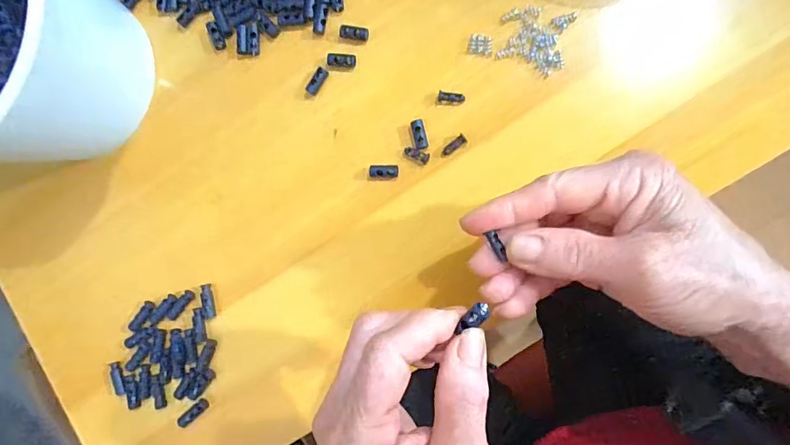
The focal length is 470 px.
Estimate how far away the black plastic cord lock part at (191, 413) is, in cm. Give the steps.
Edges: (178, 426), (207, 400)
Actual span: about 2.7 cm
Span in the image = sqrt((207 - 178)^2 + (426 - 400)^2) = 39 px
Depth = focal length * actual span / span in the image = 470 * 2.7 / 39 = 32.5 cm
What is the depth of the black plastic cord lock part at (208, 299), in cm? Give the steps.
Edges: (205, 284), (210, 319)
Actual span: about 2.5 cm
Span in the image = sqrt((210 - 205)^2 + (319 - 284)^2) = 35 px
Depth = focal length * actual span / span in the image = 470 * 2.5 / 35 = 33.6 cm
